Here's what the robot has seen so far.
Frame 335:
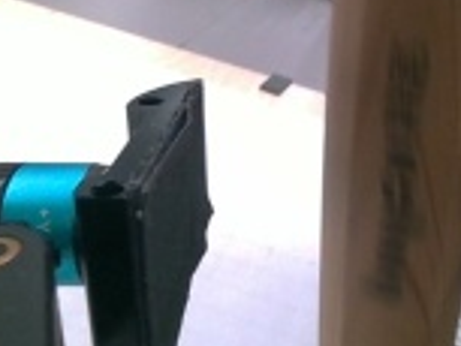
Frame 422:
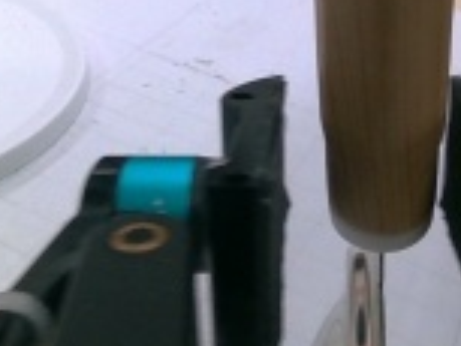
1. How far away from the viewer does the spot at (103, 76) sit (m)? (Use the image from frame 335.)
about 0.533m
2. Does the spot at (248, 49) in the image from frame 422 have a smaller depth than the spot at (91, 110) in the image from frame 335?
yes
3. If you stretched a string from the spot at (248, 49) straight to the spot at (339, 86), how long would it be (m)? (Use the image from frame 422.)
about 0.326m
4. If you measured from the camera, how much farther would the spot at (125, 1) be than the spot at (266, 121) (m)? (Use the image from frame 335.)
about 2.055m
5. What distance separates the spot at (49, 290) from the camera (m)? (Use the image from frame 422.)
about 0.072m
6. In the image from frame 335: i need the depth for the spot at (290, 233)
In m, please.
about 0.395m
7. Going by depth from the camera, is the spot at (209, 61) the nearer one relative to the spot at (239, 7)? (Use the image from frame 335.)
yes
